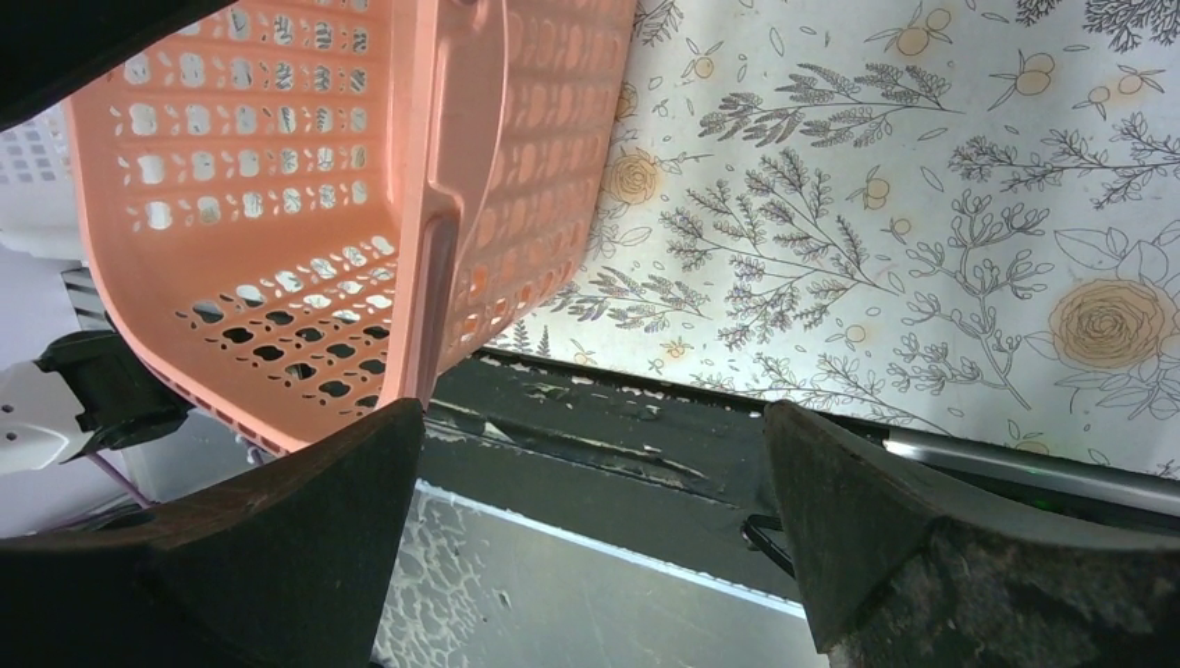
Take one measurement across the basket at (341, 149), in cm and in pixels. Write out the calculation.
Real span ≈ 23.1 cm
Edges: (82, 226), (589, 226)
Apparent span = 589 - 82 = 507 px
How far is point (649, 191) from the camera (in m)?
0.321
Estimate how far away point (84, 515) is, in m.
0.720
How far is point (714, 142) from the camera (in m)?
0.297
